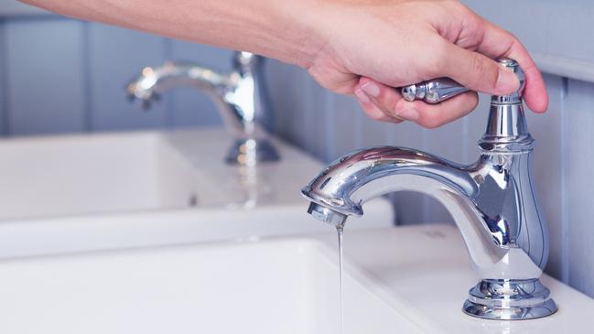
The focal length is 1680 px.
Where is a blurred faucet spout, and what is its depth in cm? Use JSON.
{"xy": [225, 96], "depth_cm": 153.4}
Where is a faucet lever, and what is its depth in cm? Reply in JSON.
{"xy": [457, 89], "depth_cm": 97.2}
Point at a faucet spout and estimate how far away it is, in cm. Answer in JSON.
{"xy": [469, 202], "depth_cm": 98.0}
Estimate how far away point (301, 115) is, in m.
1.634
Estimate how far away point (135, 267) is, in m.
1.114
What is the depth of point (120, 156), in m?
1.691
